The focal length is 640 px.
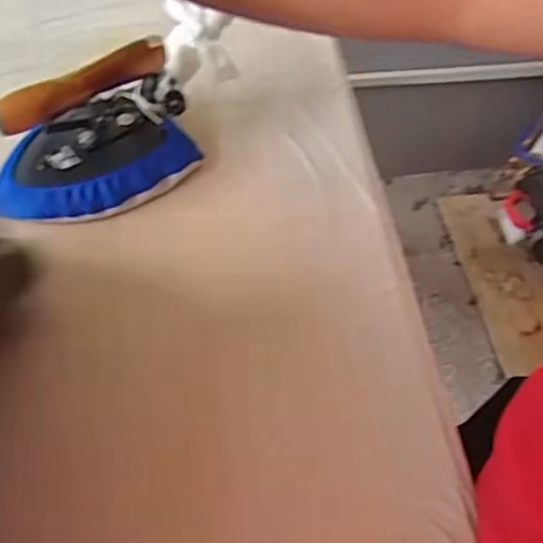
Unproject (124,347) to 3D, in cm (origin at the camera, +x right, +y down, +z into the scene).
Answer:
(-13.5, 7.0, 56.4)

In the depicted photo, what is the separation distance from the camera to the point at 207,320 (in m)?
0.593

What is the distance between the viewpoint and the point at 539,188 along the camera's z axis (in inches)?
62.54

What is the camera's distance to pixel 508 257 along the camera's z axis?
1.823 metres

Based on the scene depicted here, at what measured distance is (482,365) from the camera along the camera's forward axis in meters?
1.673

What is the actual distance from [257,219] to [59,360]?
247mm

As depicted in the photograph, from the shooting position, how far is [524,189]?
63.12 inches

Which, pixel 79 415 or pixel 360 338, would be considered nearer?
pixel 79 415

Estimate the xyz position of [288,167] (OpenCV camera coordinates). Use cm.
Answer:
(1.4, -10.6, 69.5)

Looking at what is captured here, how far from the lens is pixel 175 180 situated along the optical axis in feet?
2.120

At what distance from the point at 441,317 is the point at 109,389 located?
1313 millimetres

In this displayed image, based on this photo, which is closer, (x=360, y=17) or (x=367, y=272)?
(x=360, y=17)

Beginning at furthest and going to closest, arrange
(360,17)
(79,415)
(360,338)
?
(360,338) → (79,415) → (360,17)

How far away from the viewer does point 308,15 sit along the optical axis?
35.4cm

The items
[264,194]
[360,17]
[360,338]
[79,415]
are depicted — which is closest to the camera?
[360,17]

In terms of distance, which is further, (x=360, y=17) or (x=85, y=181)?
(x=85, y=181)

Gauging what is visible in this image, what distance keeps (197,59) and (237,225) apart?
6.37 inches

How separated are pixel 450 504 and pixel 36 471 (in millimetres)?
338

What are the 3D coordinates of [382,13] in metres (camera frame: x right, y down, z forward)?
(0.053, -0.128, 0.351)

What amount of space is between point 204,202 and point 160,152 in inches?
2.58

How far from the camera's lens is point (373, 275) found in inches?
25.14

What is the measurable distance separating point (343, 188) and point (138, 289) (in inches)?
9.58

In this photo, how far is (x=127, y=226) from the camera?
61.1 cm
